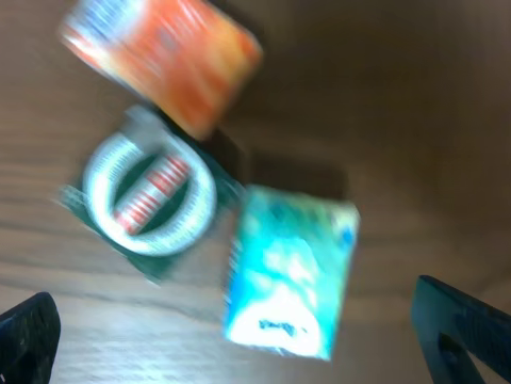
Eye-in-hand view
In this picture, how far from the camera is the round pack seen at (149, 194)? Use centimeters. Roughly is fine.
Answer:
16 cm
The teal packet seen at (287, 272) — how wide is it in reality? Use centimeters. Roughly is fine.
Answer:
6 cm
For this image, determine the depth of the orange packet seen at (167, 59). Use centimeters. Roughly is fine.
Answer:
13 cm
